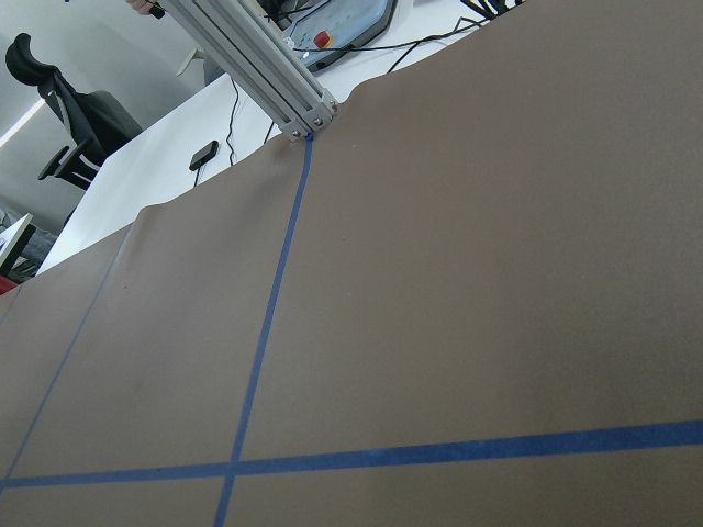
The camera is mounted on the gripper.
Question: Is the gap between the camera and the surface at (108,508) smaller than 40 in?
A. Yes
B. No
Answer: A

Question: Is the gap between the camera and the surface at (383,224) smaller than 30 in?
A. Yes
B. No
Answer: A

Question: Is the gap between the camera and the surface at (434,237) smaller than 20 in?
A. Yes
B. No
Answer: A

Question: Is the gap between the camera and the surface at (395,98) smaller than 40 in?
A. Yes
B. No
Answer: A

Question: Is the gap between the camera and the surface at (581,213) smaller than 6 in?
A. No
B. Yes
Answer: A

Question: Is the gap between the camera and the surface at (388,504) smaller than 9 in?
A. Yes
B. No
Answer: B

